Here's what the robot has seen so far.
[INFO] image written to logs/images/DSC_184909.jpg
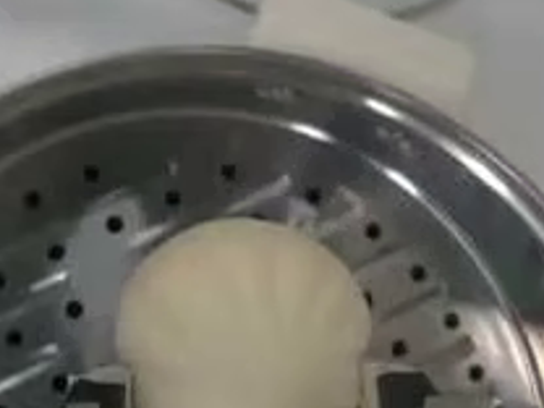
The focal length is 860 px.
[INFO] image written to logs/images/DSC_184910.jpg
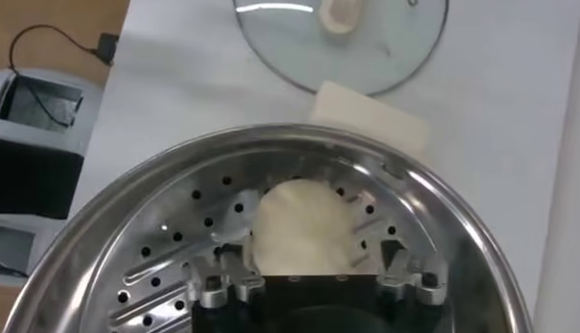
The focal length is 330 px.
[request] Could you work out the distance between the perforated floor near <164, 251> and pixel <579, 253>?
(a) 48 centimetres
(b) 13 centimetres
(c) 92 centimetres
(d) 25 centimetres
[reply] (a) 48 centimetres
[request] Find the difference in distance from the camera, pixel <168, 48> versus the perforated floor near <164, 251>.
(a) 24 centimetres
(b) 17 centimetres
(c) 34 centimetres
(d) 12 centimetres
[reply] (b) 17 centimetres
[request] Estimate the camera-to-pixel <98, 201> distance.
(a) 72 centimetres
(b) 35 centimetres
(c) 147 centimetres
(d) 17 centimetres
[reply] (d) 17 centimetres
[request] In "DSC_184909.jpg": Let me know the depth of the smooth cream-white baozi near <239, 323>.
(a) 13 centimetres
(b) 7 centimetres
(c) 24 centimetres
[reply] (c) 24 centimetres
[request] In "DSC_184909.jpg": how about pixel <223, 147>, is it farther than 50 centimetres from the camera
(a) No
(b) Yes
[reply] (a) No
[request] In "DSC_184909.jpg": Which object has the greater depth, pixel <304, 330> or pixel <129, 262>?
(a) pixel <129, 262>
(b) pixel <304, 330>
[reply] (a) pixel <129, 262>
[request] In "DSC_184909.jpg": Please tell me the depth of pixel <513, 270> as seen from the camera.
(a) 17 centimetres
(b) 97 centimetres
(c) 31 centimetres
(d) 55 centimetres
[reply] (c) 31 centimetres
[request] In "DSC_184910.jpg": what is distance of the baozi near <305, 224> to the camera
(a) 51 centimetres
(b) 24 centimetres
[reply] (b) 24 centimetres
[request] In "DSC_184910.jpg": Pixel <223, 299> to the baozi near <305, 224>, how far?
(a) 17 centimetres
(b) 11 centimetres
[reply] (b) 11 centimetres
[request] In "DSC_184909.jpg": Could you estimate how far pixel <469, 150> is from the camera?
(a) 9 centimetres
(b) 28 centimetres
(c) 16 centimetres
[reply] (b) 28 centimetres
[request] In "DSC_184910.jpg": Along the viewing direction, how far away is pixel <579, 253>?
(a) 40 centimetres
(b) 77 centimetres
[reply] (a) 40 centimetres
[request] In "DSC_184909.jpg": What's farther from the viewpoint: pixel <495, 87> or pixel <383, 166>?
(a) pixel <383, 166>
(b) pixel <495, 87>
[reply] (b) pixel <495, 87>
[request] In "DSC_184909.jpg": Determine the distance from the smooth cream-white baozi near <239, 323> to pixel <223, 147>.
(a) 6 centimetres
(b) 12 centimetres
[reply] (b) 12 centimetres
